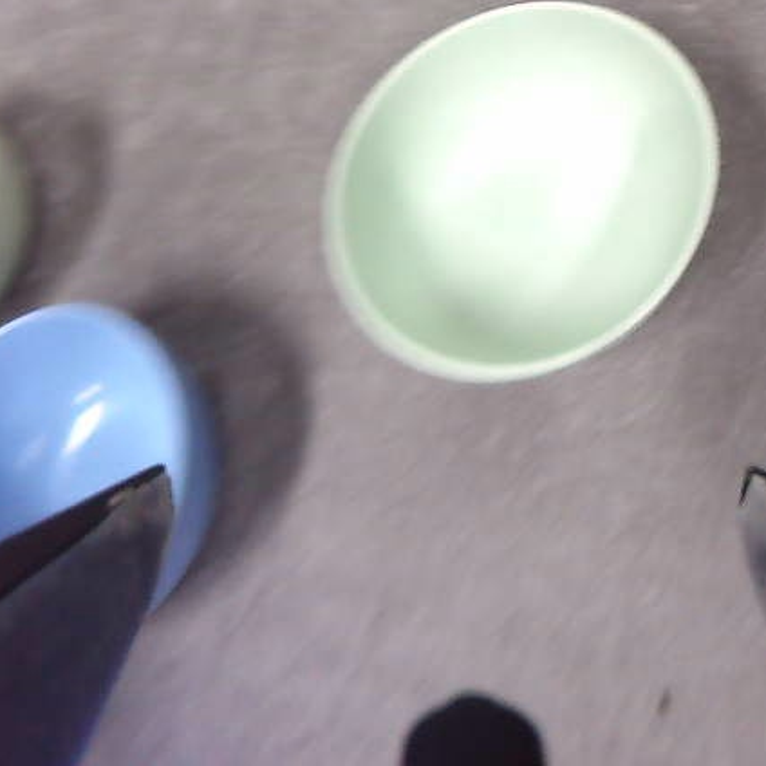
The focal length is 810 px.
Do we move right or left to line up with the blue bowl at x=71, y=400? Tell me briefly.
Looks like left.
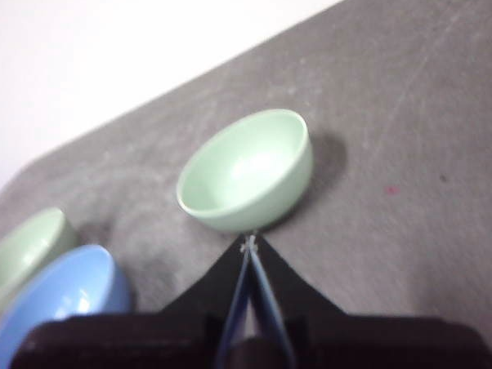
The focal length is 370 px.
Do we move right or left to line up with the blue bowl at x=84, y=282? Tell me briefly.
Looks like left.
